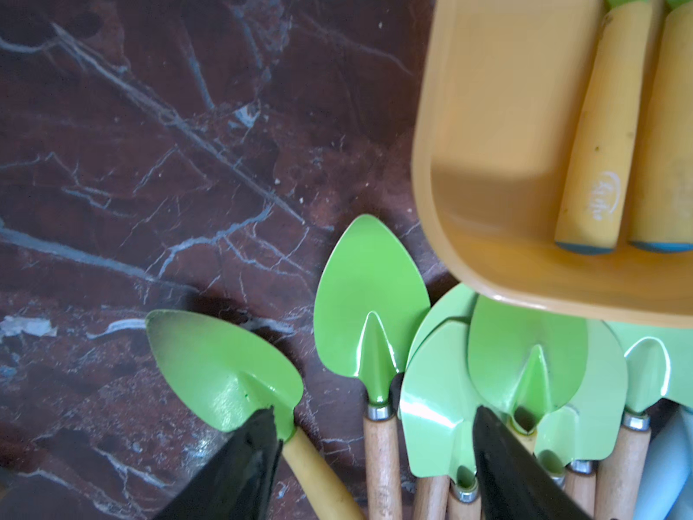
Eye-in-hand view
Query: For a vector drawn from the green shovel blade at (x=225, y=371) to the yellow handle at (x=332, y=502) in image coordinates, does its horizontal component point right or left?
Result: right
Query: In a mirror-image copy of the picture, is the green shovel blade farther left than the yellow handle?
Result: no
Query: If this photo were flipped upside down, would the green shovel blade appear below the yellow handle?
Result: yes
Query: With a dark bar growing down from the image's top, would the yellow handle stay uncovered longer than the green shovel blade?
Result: yes
